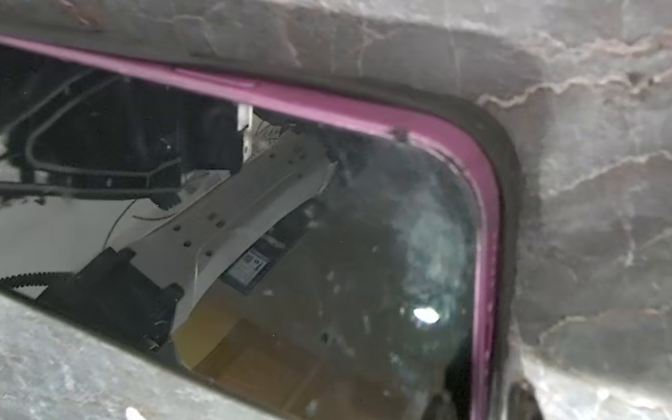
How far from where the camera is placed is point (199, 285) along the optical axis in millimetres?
129

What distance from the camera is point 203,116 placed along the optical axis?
0.10m

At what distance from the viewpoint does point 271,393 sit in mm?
133

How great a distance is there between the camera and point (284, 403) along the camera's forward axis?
132 millimetres

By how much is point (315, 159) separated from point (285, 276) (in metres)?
0.03

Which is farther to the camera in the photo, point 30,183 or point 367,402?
point 30,183

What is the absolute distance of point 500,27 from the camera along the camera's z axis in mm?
80

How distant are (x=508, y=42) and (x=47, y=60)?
0.298 feet

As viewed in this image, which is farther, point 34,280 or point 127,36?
point 34,280

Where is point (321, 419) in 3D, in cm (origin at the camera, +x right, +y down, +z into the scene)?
(-0.1, 4.0, 12.8)

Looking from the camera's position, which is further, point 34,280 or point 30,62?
point 34,280

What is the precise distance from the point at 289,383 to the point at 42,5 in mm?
94

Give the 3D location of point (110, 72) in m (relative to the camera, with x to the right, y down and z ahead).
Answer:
(-0.040, -0.025, 0.112)

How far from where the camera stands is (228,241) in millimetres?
117

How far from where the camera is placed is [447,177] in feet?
0.27

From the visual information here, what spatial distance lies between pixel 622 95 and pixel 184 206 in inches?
3.38

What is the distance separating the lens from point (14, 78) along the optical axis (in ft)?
0.43

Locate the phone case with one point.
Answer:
[509, 238]
